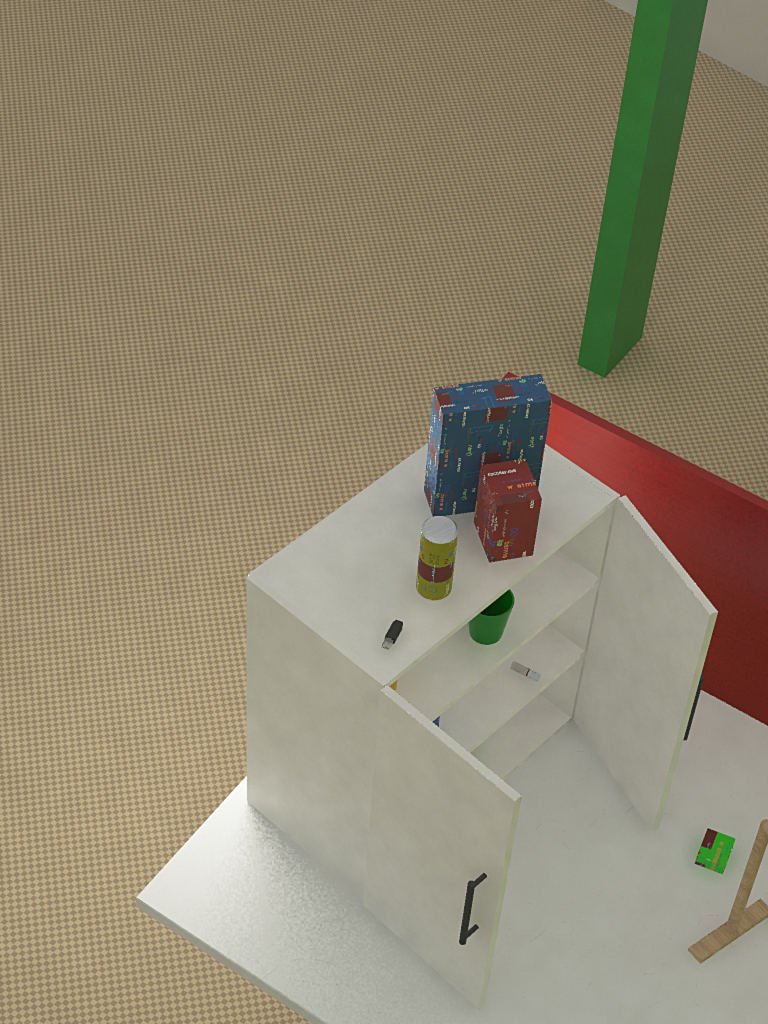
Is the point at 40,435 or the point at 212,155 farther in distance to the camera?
the point at 212,155

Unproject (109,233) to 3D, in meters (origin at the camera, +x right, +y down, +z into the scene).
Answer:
(-0.731, -0.742, 5.343)

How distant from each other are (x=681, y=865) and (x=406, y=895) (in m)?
0.511

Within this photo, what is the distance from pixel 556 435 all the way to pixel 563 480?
512 mm

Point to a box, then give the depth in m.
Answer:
[507,510], 2.915 m

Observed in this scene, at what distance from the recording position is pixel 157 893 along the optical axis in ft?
10.656

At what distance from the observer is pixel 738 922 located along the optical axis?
10.537ft

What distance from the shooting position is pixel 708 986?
318.4 centimetres

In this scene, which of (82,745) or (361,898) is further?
(82,745)

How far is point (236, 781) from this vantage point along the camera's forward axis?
418.3cm

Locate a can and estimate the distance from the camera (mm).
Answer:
[436,557], 2865 mm

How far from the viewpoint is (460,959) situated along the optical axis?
10.130ft

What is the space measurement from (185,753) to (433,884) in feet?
4.267

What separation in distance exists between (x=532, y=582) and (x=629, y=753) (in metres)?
0.363

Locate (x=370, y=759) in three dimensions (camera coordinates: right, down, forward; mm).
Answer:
(-20, 367, 2977)

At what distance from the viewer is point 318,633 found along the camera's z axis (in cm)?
288.7

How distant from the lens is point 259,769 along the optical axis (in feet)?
10.745

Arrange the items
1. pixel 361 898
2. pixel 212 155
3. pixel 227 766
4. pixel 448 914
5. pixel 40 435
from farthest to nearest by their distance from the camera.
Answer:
pixel 212 155 > pixel 40 435 > pixel 227 766 > pixel 361 898 > pixel 448 914

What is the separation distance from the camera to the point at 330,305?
519.4cm
